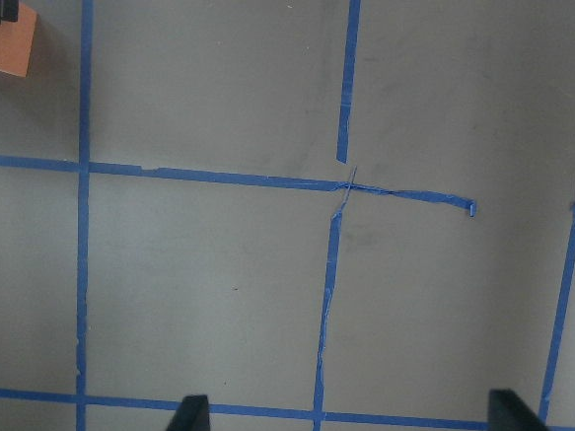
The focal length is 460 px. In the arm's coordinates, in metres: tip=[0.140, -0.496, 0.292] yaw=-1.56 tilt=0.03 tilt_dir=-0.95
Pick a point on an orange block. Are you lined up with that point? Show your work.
Orange block: pixel (12, 36)
Where the gripper would land: (319, 270)
Offset right in the picture ≈ -0.259 m
Offset up in the picture ≈ 0.215 m
Picture right, in the arm's axes = (cos(yaw), sin(yaw)) = (cos(-1.56), sin(-1.56)) = (0.011, -1.000)
Picture up, in the arm's axes = (-sin(yaw), cos(yaw)) = (1.000, 0.011)
Move = offset right × picture right + offset up × picture up = -0.259 × (0.011, -1.000) + 0.215 × (1.000, 0.011) = (0.212, 0.261) m
Goal = tip + move = (0.140, -0.496) + (0.212, 0.261) = (0.352, -0.235) m
Length of the move = √(0.212² + 0.261²) = 0.336 m
Lined up (within 0.02 m)? 0.336 ≥ 0.02, so no
